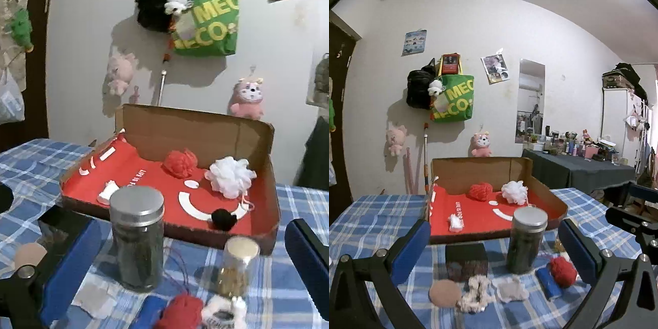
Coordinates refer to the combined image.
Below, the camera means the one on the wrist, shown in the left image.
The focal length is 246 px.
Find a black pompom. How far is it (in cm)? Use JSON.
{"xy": [223, 218], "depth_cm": 38.3}
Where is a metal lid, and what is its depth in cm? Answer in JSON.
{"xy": [137, 202], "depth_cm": 24.1}
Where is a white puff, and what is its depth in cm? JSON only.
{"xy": [230, 176], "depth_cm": 48.4}
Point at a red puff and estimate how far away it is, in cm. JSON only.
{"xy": [179, 162], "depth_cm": 53.1}
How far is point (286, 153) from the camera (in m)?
1.412
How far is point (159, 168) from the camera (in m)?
0.580
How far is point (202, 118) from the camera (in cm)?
55.5
